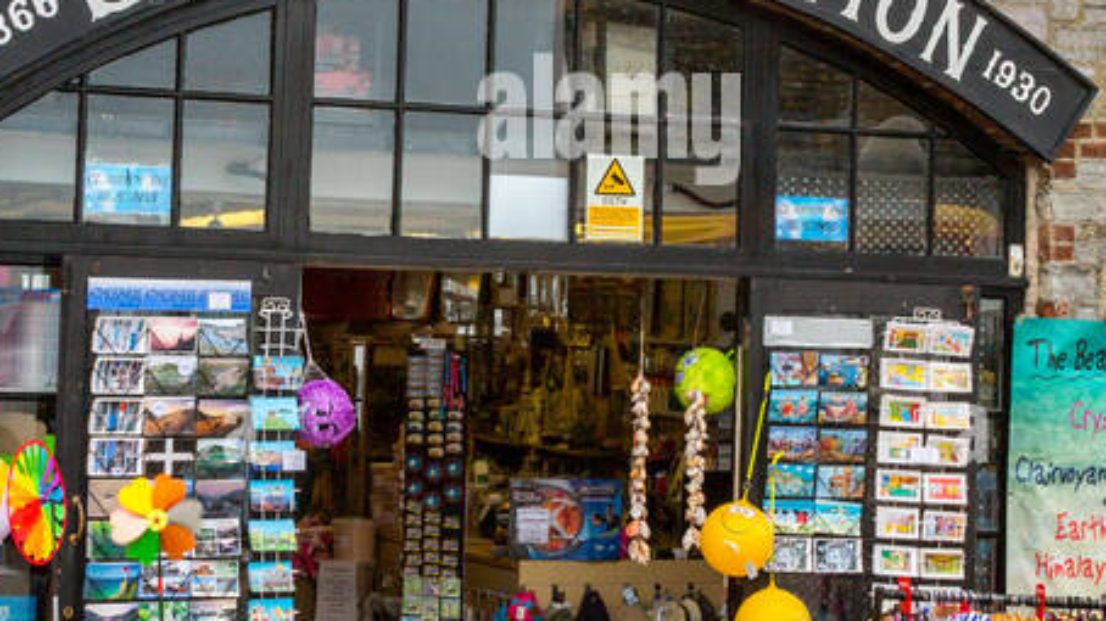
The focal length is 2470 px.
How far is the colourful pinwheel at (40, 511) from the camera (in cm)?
764.8
